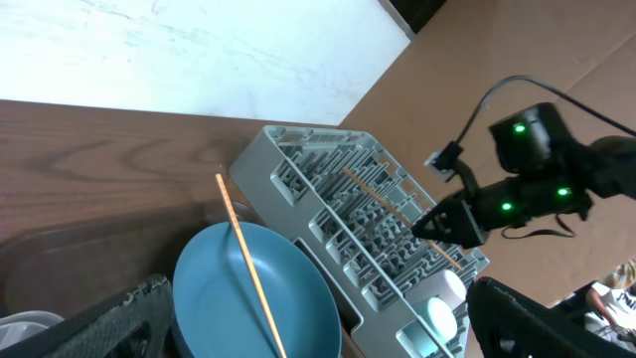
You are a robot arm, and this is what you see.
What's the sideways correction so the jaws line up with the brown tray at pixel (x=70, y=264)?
Roughly 22.8 centimeters left.
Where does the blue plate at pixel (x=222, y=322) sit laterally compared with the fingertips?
10.4 centimeters left to line up with the blue plate.
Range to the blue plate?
It's 33.9 centimeters away.
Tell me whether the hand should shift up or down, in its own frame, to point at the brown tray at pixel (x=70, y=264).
In the gripper's own frame, pointing straight at the brown tray at pixel (x=70, y=264) requires the gripper to move down.
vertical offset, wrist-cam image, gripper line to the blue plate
Go 21.3 centimeters down.
